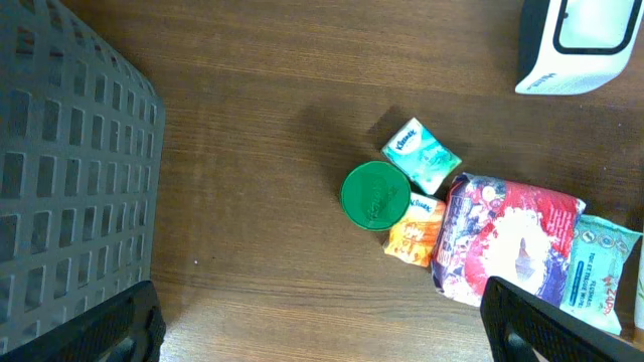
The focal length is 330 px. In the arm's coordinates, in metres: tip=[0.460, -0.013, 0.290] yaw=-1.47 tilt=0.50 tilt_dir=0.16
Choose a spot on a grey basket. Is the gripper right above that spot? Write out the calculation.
Grey basket: at (84, 112)
Where the gripper would land: (330, 222)
Gap right in the picture ≈ -0.190 m
Gap up in the picture ≈ 0.093 m
Picture right, in the arm's axes = (cos(yaw), sin(yaw)) = (cos(-1.47), sin(-1.47)) = (0.101, -0.995)
Picture up, in the arm's axes = (-sin(yaw), cos(yaw)) = (0.995, 0.101)
Move = gap right * picture right + gap up * picture up = -0.190 * (0.101, -0.995) + 0.093 * (0.995, 0.101) = (0.073, 0.198) m
New position = tip + move = (0.460, -0.013) + (0.073, 0.198) = (0.533, 0.185) m
Length of the move = sqrt(0.073^2 + 0.198^2) = 0.211 m
Lined up (within 0.02 m)? 0.211 >= 0.02, so no
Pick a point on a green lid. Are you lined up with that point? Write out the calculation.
Green lid: at (376, 191)
Where the gripper would land: (330, 222)
Gap right in the picture ≈ 0.044 m
Gap up in the picture ≈ 0.036 m
Picture right, in the arm's axes = (cos(yaw), sin(yaw)) = (cos(-1.47), sin(-1.47)) = (0.101, -0.995)
Picture up, in the arm's axes = (-sin(yaw), cos(yaw)) = (0.995, 0.101)
Move = gap right * picture right + gap up * picture up = 0.044 * (0.101, -0.995) + 0.036 * (0.995, 0.101) = (0.040, -0.040) m
New position = tip + move = (0.460, -0.013) + (0.040, -0.040) = (0.500, -0.053) m
Length of the move = sqrt(0.040^2 + (-0.040)^2) = 0.057 m
Lined up (within 0.02 m)? 0.057 >= 0.02, so no
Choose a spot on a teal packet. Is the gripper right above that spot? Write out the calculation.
Teal packet: at (413, 150)
Where the gripper would land: (330, 222)
Gap right in the picture ≈ 0.091 m
Gap up in the picture ≈ 0.082 m
Picture right, in the arm's axes = (cos(yaw), sin(yaw)) = (cos(-1.47), sin(-1.47)) = (0.101, -0.995)
Picture up, in the arm's axes = (-sin(yaw), cos(yaw)) = (0.995, 0.101)
Move = gap right * picture right + gap up * picture up = 0.091 * (0.101, -0.995) + 0.082 * (0.995, 0.101) = (0.091, -0.082) m
New position = tip + move = (0.460, -0.013) + (0.091, -0.082) = (0.551, -0.095) m
Length of the move = sqrt(0.091^2 + (-0.082)^2) = 0.122 m
Lined up (within 0.02 m)? 0.122 >= 0.02, so no
